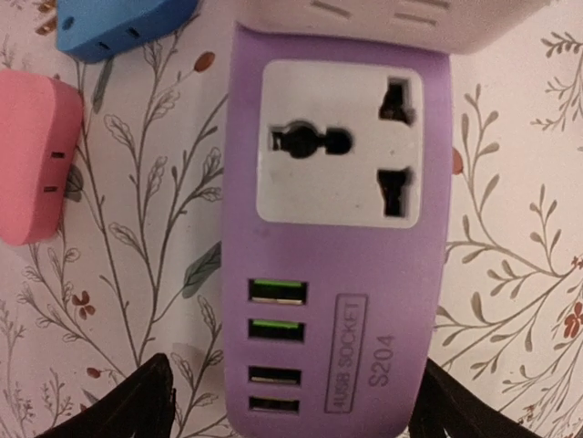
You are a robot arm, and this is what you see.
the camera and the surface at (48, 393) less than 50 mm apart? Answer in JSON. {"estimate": false}
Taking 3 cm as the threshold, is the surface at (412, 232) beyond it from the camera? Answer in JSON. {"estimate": true}
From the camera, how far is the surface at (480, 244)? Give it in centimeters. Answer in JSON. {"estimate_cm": 9.0}
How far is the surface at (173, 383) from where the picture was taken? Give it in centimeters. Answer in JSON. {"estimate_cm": 9.3}
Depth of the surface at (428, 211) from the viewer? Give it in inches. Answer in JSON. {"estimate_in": 2.4}
